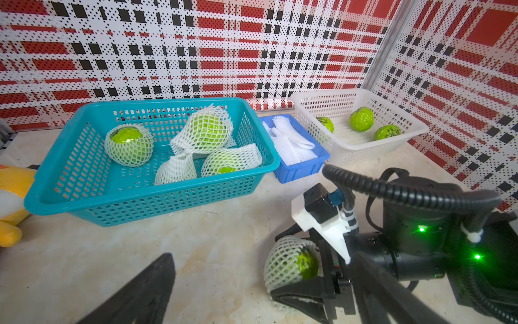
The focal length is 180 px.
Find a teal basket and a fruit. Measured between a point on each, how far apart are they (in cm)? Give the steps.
Teal basket: pixel (105, 186), depth ≈ 35.0 cm
Fruit: pixel (362, 117), depth ≈ 60.3 cm
Gap in the image plane ≈ 65.9 cm
Depth gap = 60.3 - 35.0 = 25.3 cm
Distance = sqrt(gap in the image plane^2 + depth gap^2) = sqrt(65.9^2 + 25.3^2) = 70.6 cm
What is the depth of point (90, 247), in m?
0.287
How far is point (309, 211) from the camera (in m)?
0.199
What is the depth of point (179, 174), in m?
0.312
